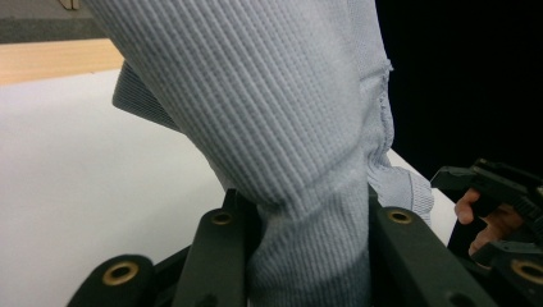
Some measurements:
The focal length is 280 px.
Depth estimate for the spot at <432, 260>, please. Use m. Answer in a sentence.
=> The range from the camera to the spot at <432, 260> is 0.052 metres.
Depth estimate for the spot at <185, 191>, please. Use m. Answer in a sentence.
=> The range from the camera to the spot at <185, 191> is 0.321 metres.
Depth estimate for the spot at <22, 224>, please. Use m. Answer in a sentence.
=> The range from the camera to the spot at <22, 224> is 0.236 metres.
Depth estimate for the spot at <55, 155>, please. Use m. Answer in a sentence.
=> The range from the camera to the spot at <55, 155> is 0.284 metres.
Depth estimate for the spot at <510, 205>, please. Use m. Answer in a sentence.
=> The range from the camera to the spot at <510, 205> is 0.264 metres.
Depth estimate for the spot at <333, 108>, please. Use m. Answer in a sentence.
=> The range from the camera to the spot at <333, 108> is 0.068 metres.
